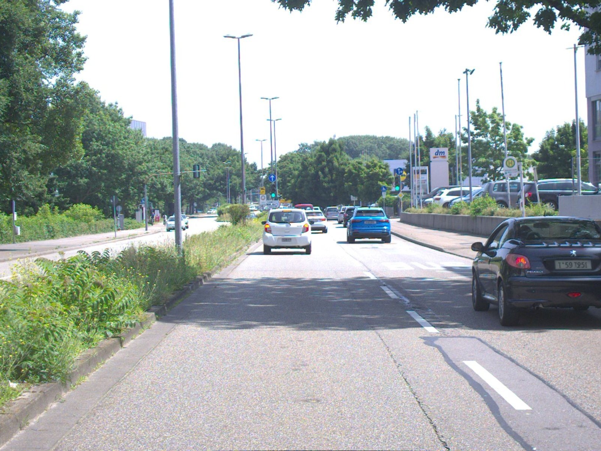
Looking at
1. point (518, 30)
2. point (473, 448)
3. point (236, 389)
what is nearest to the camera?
point (473, 448)

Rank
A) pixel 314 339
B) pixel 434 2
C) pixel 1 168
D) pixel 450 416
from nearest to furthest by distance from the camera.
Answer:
pixel 450 416, pixel 314 339, pixel 434 2, pixel 1 168

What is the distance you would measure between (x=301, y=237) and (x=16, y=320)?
104 ft

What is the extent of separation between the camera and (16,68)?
182 feet

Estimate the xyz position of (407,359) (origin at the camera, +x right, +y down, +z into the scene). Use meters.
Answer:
(1.07, 1.34, 12.90)

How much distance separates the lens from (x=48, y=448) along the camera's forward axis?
813 centimetres

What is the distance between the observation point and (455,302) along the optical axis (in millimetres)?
20358

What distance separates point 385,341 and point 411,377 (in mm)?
3103

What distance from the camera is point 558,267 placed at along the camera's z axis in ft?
49.3

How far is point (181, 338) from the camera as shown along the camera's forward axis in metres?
14.8

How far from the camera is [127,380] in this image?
36.9ft

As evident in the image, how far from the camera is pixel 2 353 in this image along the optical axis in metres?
9.65

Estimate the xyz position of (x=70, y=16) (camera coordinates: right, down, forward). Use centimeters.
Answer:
(-1066, -962, 5985)

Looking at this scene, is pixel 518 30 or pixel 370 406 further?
pixel 518 30

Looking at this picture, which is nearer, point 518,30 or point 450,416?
point 450,416

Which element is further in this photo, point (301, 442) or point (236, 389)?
point (236, 389)

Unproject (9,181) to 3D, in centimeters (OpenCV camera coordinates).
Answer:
(-1276, -190, 5649)

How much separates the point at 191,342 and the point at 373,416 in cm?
534

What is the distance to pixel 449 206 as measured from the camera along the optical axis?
256ft

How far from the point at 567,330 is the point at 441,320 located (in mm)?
2103

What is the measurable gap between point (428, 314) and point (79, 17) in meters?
44.8

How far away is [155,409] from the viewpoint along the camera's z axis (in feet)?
32.0

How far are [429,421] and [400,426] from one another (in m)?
0.42
